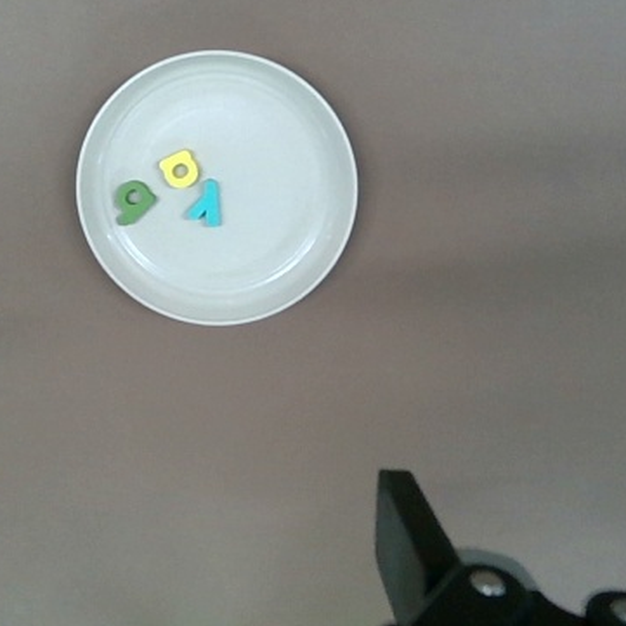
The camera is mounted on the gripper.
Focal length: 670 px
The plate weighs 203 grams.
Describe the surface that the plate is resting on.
The plate rests on a plain, smooth, brownish-grey surface.
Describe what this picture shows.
A pale round plate holds a few small green, yellow and blue character-shaped pieces, with part of a black gripper at the lower right.
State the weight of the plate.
203 grams
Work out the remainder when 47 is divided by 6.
5
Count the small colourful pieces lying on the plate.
three pieces
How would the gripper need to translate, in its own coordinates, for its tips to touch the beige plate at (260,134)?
right: 3.6 centimeters / up: 9.8 centimeters / forward: 33.1 centimeters
